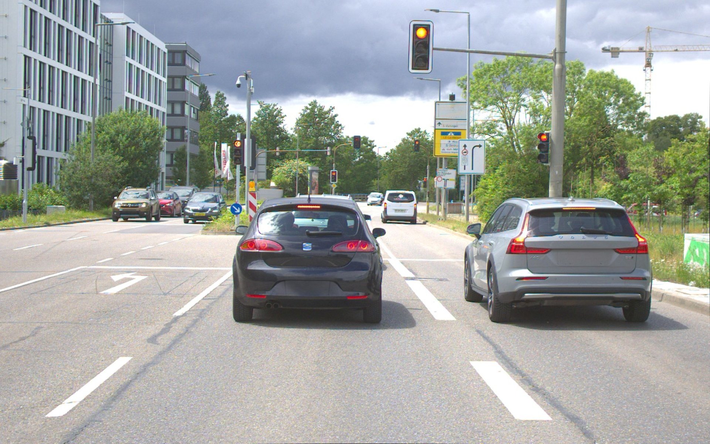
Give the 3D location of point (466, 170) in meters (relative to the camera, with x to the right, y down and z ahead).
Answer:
(5.84, -2.37, 64.78)

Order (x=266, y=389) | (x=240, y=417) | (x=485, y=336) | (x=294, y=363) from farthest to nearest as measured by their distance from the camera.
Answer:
(x=485, y=336) > (x=294, y=363) > (x=266, y=389) > (x=240, y=417)

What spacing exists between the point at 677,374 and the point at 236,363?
3.86 metres

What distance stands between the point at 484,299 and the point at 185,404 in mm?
8997

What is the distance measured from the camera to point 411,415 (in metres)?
8.86

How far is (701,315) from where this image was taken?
1625 cm

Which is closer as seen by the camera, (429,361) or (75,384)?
(75,384)

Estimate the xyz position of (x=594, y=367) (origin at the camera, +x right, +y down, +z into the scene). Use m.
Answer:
(2.16, 1.33, 11.32)

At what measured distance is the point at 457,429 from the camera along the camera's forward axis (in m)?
8.38

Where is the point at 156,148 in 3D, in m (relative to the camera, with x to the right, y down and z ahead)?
(-11.26, -3.94, 72.86)

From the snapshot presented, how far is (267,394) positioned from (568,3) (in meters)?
26.7

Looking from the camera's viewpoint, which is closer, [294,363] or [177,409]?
[177,409]

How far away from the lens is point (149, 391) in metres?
9.67

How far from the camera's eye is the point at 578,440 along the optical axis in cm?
800

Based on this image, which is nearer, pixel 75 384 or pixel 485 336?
pixel 75 384

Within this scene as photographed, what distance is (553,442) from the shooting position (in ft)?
26.2

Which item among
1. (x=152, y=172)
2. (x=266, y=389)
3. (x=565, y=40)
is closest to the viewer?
(x=266, y=389)

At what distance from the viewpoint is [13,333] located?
13344 mm

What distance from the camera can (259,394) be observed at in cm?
966

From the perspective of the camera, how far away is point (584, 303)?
14073 millimetres

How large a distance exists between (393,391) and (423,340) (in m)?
3.31

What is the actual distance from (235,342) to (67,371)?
261 cm

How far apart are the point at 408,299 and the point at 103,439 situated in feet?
35.1
